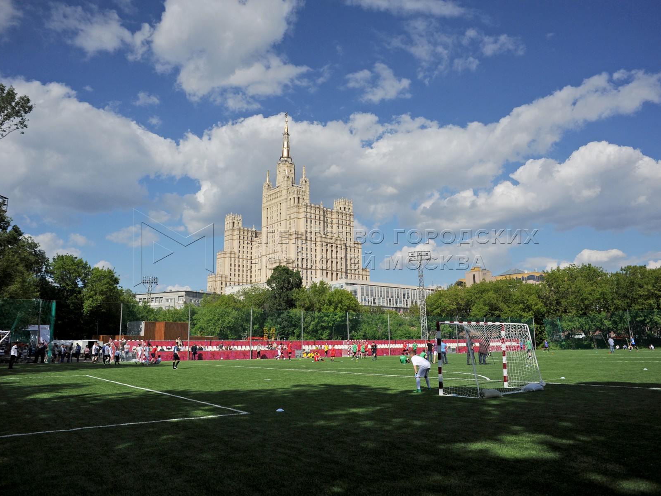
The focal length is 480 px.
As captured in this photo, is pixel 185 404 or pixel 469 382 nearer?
pixel 185 404

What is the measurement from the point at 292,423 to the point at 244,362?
3142 cm

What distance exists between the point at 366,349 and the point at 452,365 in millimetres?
19914

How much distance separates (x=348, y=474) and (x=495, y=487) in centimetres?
185

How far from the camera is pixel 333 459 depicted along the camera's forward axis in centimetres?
709

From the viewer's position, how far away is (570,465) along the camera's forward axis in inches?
256

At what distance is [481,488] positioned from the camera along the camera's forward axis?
18.4ft

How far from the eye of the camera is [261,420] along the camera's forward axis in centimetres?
1033

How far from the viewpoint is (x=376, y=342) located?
54466mm

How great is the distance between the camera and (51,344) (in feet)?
133

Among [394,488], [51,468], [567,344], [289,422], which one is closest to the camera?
[394,488]

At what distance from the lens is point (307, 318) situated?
5478 cm

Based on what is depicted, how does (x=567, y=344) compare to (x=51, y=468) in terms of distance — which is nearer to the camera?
(x=51, y=468)

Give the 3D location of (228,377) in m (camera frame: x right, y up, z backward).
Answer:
(-4.74, -6.04, -22.46)

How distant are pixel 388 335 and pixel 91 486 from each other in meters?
54.2

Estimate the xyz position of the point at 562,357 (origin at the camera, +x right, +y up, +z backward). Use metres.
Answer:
(19.11, -9.00, -39.35)

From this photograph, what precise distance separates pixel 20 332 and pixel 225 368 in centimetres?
1841

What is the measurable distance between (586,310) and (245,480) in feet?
259

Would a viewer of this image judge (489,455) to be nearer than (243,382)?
Yes

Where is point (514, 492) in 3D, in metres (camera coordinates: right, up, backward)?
(2.11, -2.79, -5.48)

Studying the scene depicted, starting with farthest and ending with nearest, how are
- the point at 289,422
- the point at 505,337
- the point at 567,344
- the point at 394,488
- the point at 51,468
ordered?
the point at 567,344 → the point at 505,337 → the point at 289,422 → the point at 51,468 → the point at 394,488

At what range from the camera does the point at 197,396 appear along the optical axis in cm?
1477

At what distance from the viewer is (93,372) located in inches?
1046
